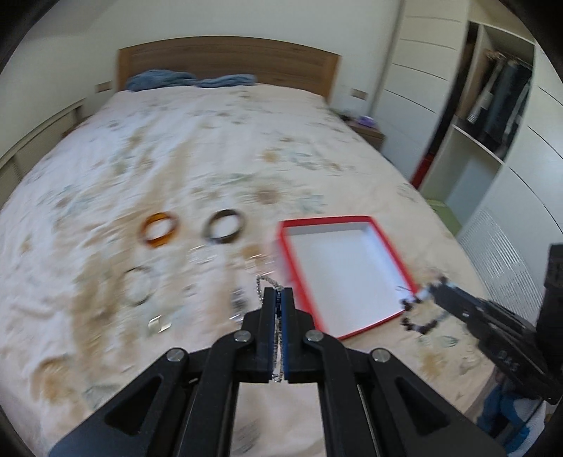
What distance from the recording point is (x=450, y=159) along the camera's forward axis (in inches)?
47.59

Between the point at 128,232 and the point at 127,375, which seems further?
the point at 128,232

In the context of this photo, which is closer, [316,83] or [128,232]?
[128,232]

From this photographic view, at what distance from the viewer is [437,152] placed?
47.55 inches

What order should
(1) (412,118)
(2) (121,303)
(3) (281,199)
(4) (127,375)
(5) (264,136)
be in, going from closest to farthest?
(4) (127,375) < (2) (121,303) < (3) (281,199) < (5) (264,136) < (1) (412,118)

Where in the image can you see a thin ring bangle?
[137, 285]

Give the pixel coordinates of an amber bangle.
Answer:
(158,230)

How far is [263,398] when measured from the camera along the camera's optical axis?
0.668 feet

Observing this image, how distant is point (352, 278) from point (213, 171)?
400mm

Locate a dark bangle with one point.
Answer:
(225, 227)

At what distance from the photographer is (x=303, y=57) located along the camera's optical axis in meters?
1.311

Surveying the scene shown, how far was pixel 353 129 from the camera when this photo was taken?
5.174 feet

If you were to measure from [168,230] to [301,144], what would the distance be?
559mm

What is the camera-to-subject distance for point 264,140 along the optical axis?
0.687 meters

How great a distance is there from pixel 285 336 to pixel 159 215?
0.378m

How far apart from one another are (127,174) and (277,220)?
0.410 m

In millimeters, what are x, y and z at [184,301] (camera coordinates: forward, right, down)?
(280, -136, 92)

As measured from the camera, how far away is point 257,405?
0.194m

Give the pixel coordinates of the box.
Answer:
(306, 281)

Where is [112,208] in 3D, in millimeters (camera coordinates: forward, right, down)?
(350, -346, -58)

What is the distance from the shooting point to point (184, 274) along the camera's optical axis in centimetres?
31.0

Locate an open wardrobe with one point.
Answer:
(485,116)

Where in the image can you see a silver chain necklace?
[265, 287]
